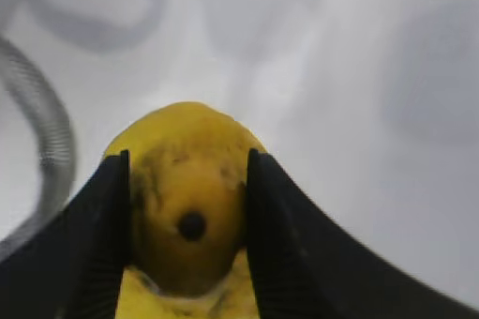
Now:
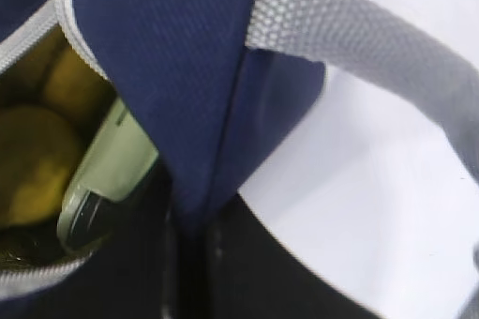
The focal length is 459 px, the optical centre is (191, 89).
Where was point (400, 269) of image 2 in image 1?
out of view
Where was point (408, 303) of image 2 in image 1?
out of view
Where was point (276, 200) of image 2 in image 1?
out of view
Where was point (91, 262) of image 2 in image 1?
on the gripper
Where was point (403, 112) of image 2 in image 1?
out of view
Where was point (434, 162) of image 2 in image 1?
out of view
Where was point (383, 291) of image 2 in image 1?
out of view
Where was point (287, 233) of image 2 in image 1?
out of view
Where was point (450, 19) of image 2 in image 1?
out of view
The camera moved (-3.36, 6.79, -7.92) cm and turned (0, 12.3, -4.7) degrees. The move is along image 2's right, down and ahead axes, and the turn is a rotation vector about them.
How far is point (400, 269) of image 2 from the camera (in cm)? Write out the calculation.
Same point in image 1: out of view, so can't triangulate
Depth ≈ 36.4 cm
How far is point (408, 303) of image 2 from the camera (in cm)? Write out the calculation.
Same point in image 1: out of view, so can't triangulate
Depth ≈ 36.3 cm
